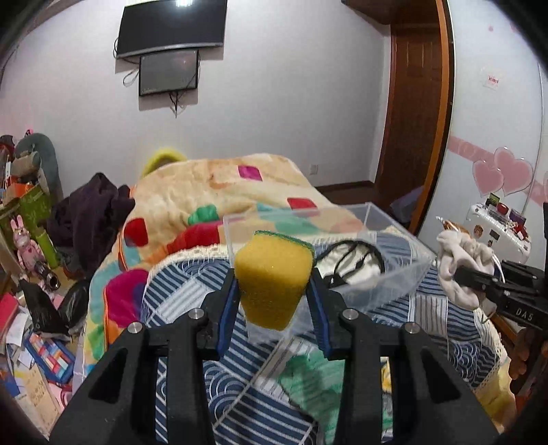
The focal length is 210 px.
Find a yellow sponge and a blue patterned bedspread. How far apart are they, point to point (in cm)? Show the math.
Yellow sponge: pixel (272, 277), depth: about 9.8 cm
Blue patterned bedspread: pixel (178, 294), depth: about 24.2 cm
Gap across the image: about 14.1 cm
Depth gap = 24.2 - 9.8 = 14.4 cm
Total distance = sqrt(gap across the image^2 + depth gap^2) = sqrt(14.1^2 + 14.4^2) = 20.2 cm
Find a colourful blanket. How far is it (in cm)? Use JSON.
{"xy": [219, 191], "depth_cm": 64.7}
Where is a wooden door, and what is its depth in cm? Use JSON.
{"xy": [411, 113], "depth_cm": 153.9}
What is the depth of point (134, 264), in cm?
45.1
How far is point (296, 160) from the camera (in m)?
1.772
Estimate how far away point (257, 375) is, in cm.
16.5
